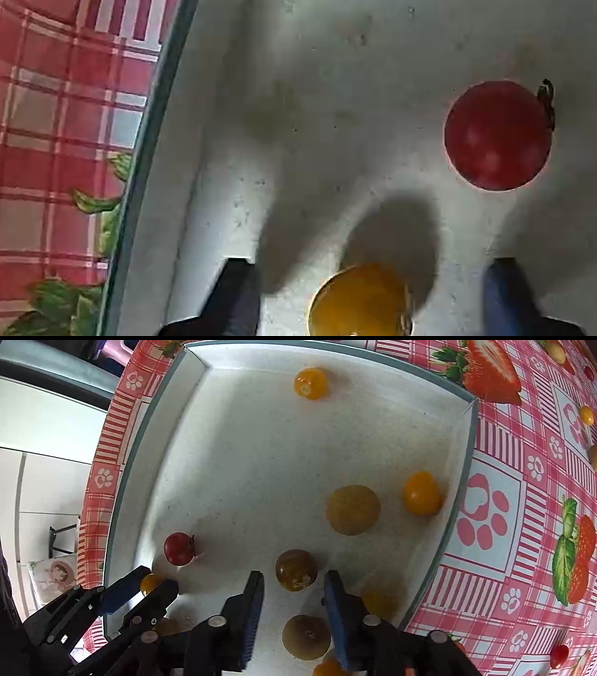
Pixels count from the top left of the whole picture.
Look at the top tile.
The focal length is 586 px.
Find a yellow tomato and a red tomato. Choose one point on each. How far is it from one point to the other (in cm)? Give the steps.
Yellow tomato: pixel (361, 318), depth ≈ 11.1 cm
Red tomato: pixel (496, 136), depth ≈ 11.5 cm
Offset in the image plane ≈ 4.5 cm
Depth offset = 11.5 - 11.1 = 0.4 cm
Straight-line distance = √(offset in the image plane² + depth offset²) = √(4.5² + 0.4²) = 4.5 cm
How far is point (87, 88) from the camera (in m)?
0.13
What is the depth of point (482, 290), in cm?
12.8
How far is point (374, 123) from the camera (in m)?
0.14
